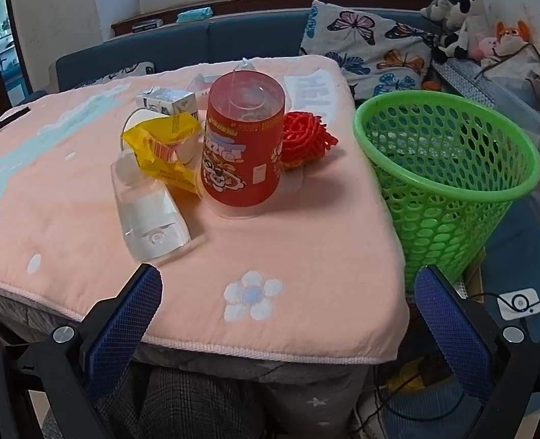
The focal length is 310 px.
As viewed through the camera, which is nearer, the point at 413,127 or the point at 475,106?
the point at 475,106

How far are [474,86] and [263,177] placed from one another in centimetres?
108.2

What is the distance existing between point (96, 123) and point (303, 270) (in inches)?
20.21

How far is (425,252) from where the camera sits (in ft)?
1.233

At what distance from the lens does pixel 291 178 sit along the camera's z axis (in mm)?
332

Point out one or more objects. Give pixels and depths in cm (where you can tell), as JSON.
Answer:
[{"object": "green basket", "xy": [443, 176]}, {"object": "red mesh ball", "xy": [306, 138]}, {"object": "milk carton", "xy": [166, 102], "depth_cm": 37.7}, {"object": "yellow wrapper", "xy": [163, 151], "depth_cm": 29.0}, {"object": "red snack tub", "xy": [242, 156], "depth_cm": 22.8}, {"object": "clear plastic bottle", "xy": [148, 212]}]

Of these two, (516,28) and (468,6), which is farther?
(468,6)

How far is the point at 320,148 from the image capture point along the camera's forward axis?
326mm

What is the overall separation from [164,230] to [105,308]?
0.175m

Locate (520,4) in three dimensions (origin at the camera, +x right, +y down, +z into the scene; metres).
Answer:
(0.953, -0.780, 0.684)

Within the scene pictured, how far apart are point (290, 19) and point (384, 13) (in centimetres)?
46.7

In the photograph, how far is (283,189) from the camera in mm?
320

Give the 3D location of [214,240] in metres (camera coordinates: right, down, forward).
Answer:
(-0.049, 0.019, 0.277)

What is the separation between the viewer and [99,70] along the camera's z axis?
1447 millimetres

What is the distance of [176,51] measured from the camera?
1.372 m

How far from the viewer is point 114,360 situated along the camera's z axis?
0.250ft

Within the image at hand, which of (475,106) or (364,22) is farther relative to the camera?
(364,22)

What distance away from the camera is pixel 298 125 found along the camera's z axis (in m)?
0.309
